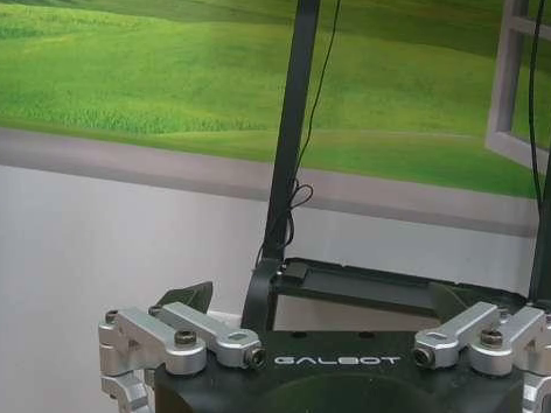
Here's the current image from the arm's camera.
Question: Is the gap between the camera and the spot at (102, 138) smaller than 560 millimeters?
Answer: no

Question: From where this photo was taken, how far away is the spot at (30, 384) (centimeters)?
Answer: 109.8 centimeters

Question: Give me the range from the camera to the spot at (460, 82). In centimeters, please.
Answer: 95.9 centimeters

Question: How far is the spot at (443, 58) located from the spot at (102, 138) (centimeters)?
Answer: 77.6 centimeters

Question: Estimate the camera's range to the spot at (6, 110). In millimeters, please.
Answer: 1062 millimeters

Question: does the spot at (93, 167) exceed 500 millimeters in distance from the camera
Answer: yes

